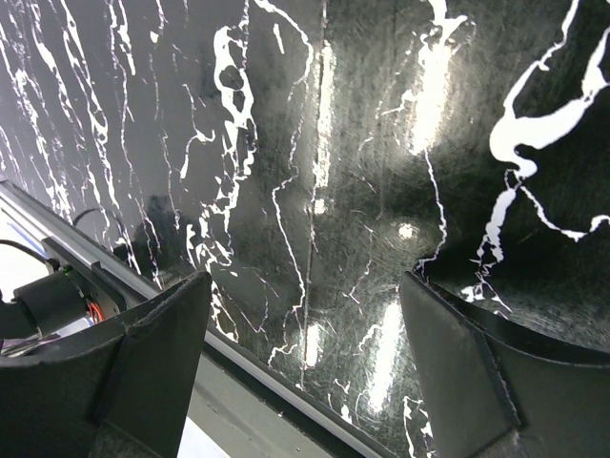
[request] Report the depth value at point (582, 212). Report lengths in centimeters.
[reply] Around 10.7 centimeters.
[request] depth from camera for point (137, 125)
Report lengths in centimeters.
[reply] Around 24.4 centimeters.
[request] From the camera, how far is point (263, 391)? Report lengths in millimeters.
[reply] Around 277 millimeters.
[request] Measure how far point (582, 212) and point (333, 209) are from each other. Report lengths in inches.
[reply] Around 3.6 inches.
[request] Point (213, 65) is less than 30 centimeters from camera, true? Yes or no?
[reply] Yes.
